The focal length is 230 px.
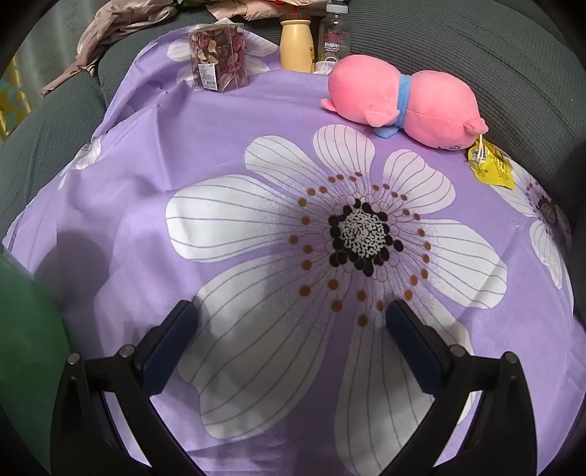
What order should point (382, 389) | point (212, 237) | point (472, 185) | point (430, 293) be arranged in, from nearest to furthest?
1. point (382, 389)
2. point (430, 293)
3. point (212, 237)
4. point (472, 185)

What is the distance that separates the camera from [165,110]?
250 millimetres

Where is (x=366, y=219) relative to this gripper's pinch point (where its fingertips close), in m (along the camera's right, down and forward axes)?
(0.042, -0.049, 0.001)

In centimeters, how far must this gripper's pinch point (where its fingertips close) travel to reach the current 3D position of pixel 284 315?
2.9

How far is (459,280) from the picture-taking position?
10.1 centimetres

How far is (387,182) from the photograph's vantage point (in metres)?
0.148

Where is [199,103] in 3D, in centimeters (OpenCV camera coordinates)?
(-14.1, -20.3, 26.8)

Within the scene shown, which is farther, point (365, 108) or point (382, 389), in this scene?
point (365, 108)

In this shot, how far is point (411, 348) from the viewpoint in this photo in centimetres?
7.6

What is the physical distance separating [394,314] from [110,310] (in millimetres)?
158

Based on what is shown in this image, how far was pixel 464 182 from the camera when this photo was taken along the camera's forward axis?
5.79 inches

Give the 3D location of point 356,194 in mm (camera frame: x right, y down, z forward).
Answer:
(41, -30, 142)

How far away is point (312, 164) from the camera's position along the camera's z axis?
0.163 metres

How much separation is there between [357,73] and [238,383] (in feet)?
0.750

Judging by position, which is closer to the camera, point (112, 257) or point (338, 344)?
point (338, 344)

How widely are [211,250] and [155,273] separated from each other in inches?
1.45

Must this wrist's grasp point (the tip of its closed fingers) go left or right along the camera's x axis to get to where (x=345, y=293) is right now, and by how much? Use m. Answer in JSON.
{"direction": "right", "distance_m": 0.024}

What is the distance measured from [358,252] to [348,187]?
0.168ft

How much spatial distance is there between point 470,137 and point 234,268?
229 millimetres

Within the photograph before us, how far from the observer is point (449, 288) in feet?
0.327

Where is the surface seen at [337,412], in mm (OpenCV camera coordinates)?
(19, 76, 75)

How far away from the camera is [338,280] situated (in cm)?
11.0

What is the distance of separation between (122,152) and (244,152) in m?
0.153

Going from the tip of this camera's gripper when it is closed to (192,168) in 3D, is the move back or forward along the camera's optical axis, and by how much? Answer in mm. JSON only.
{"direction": "forward", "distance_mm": 45}

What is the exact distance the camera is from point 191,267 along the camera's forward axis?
11.4 cm

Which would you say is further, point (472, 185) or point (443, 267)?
point (472, 185)

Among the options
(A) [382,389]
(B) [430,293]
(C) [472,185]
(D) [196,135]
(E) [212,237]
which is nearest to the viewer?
(A) [382,389]
